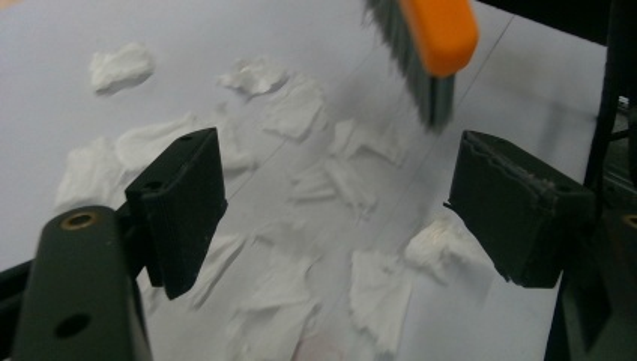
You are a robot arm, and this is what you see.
Depth check: which is nearer the camera, the point at column 496, row 48 or the scraps located at column 301, row 121?
It looks like the scraps located at column 301, row 121 is nearer.

Of the two, the point at column 89, row 279 and the point at column 326, row 340, which one is farther back?
Looks like the point at column 326, row 340.

From where this photo was taken, how far away is the point at column 404, row 256?
About 7.9 in from the camera.

